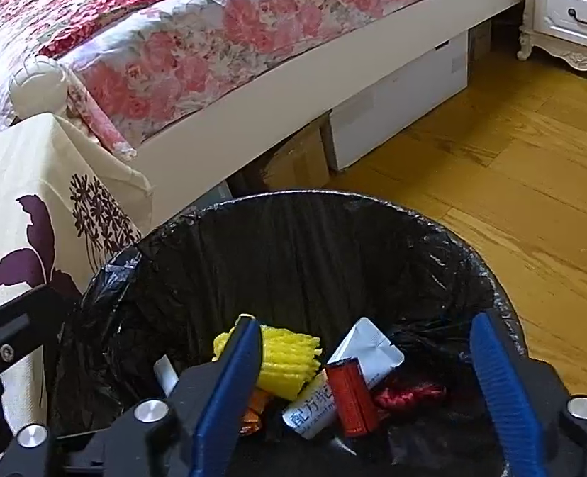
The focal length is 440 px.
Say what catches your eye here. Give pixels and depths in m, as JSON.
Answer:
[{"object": "bin", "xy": [332, 237], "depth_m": 0.300}]

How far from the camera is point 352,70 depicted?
3.160 feet

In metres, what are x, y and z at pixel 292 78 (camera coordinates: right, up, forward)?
(-0.009, 0.329, 0.859)

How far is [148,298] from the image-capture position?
0.29 metres

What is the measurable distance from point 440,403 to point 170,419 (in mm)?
235

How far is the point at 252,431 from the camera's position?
277 millimetres

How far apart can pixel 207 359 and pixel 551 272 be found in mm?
802

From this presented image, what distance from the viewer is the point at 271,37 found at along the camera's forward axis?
770mm

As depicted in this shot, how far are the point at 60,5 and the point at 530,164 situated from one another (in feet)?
4.12

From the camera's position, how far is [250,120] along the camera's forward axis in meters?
0.85

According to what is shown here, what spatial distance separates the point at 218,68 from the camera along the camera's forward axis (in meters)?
0.73

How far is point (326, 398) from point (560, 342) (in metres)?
0.66

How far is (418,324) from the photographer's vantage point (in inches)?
10.99

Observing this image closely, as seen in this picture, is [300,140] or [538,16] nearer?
[300,140]

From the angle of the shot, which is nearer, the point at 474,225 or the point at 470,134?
the point at 474,225

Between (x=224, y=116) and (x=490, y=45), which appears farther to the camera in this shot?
(x=490, y=45)

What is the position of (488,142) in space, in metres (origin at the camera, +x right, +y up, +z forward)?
(0.566, 0.284, 1.165)

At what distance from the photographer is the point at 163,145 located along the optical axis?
0.74 m
